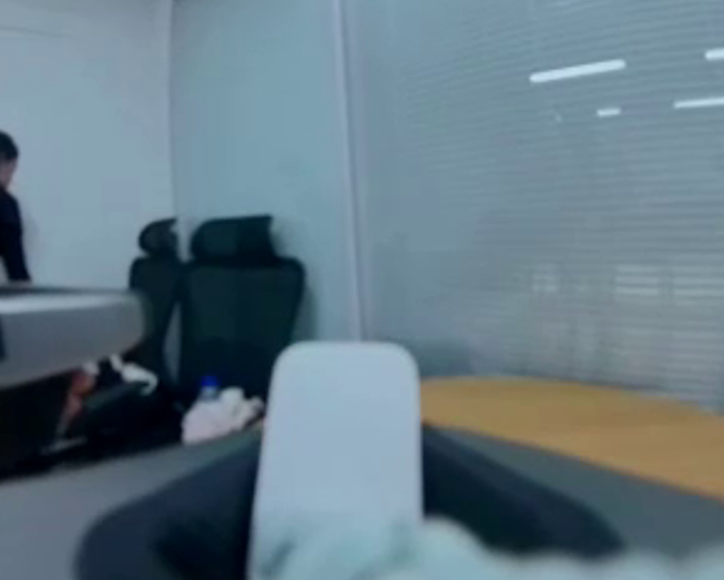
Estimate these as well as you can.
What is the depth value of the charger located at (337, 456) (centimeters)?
7.4 cm
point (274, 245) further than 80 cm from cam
Yes
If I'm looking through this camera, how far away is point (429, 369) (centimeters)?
100.6 cm
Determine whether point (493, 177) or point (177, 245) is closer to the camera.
Point (493, 177)
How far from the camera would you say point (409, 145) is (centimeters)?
91.1 cm
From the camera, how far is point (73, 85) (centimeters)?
133.9 cm
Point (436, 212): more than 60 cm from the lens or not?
Yes
